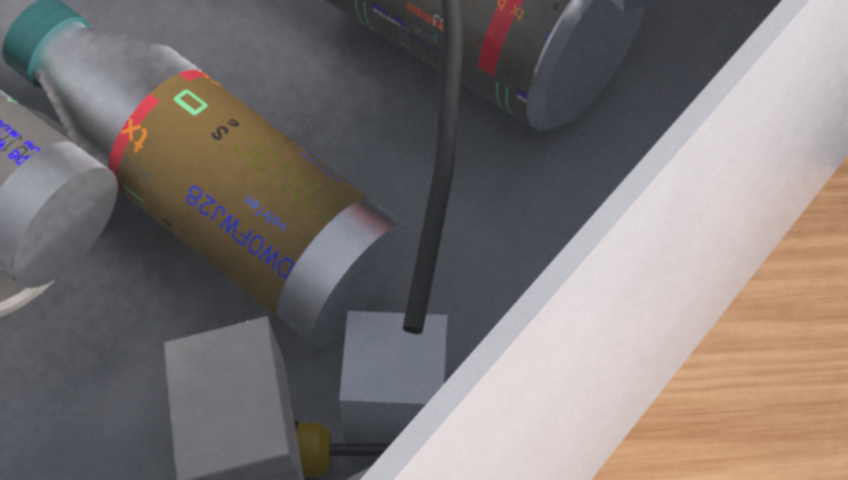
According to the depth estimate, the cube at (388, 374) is 472 mm from the camera.
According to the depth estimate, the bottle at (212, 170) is 485 mm from the camera.
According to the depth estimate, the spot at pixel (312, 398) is 503 mm from the camera.
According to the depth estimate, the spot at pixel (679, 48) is 586 mm from the camera.
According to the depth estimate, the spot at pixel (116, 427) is 498 mm from the camera.
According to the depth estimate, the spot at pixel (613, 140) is 561 mm from the camera.
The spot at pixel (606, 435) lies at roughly 470 mm from the camera.
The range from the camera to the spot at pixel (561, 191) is 549 mm.
